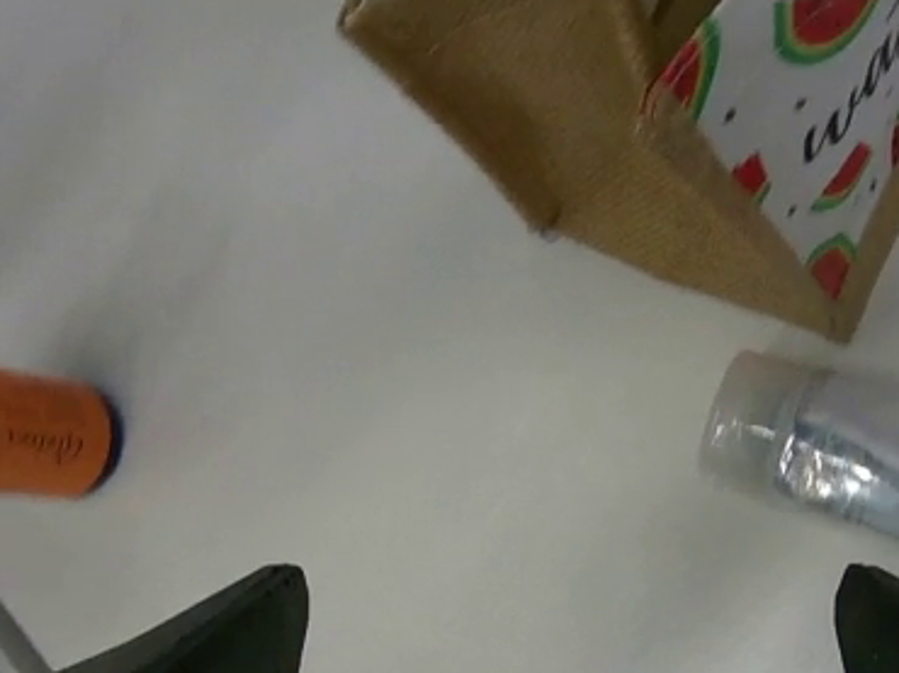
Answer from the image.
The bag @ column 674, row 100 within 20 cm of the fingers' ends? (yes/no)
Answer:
Yes
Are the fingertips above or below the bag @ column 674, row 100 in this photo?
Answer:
Below
